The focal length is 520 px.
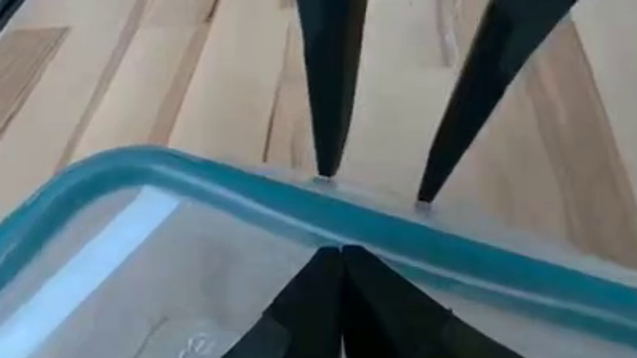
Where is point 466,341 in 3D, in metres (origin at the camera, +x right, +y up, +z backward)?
(0.019, -0.021, -0.067)

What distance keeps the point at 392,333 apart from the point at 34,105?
0.641ft

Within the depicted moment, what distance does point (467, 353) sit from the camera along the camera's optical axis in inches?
2.51

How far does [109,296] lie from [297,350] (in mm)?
111

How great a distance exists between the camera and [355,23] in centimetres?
13.1

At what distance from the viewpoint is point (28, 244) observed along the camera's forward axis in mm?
165

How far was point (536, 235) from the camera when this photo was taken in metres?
0.155

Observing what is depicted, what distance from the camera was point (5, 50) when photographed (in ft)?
0.771

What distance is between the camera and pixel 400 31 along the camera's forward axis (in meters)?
0.209

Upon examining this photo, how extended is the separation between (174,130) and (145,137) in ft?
0.037

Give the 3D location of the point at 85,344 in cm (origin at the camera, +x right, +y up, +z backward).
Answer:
(-6.7, -4.8, -14.7)

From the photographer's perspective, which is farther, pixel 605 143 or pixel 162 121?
pixel 162 121

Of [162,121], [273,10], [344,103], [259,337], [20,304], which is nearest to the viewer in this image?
[259,337]

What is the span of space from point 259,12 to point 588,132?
138 millimetres

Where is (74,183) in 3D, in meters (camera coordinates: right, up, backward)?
(-0.085, -0.002, -0.177)

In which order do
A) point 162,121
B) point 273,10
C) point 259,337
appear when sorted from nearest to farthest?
point 259,337 → point 162,121 → point 273,10

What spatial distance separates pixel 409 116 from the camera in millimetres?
183

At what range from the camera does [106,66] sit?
0.218 metres

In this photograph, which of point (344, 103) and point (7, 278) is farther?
point (7, 278)

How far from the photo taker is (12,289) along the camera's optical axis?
0.158m

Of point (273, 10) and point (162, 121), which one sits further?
point (273, 10)

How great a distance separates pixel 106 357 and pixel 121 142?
8.1cm

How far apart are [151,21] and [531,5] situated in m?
0.173
